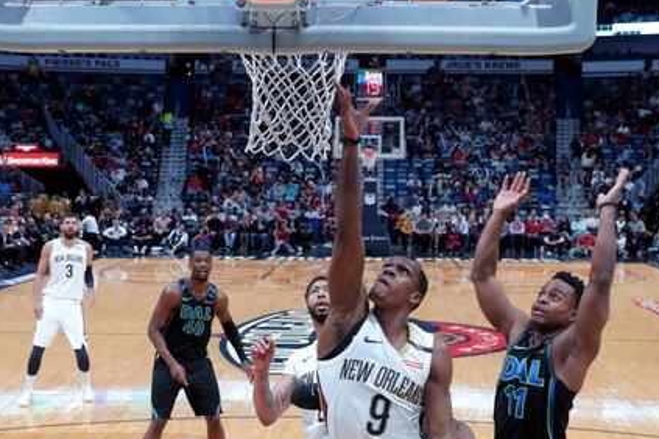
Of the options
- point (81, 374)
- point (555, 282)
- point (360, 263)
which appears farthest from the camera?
point (81, 374)

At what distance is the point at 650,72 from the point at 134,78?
19.8 meters

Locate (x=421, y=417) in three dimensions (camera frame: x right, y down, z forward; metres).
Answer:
(0.37, 0.79, 3.61)

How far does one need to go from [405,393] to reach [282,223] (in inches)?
802

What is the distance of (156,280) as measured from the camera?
18.6m

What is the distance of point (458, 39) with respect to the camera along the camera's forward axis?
4306mm

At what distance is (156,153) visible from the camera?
105 feet

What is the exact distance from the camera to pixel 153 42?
14.3ft

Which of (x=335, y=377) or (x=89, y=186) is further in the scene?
(x=89, y=186)

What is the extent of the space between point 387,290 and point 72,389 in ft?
22.4

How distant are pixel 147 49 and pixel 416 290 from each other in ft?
5.99

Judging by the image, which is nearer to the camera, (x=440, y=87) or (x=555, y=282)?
(x=555, y=282)

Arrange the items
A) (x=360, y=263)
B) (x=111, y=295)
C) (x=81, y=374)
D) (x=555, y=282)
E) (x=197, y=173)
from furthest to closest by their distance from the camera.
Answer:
(x=197, y=173) > (x=111, y=295) > (x=81, y=374) > (x=555, y=282) > (x=360, y=263)

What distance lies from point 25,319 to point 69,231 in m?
5.50

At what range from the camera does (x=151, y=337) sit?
6202 mm

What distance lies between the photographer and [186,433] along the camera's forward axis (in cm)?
798

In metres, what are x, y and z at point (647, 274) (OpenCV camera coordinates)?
(7.20, 1.26, 20.82)

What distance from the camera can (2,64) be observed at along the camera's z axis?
115ft

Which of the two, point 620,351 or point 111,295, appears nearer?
point 620,351

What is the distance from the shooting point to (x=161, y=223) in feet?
80.9

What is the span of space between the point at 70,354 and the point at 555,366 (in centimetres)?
882

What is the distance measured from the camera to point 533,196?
98.1ft

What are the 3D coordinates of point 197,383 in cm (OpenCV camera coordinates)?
(-91, 113, 624)
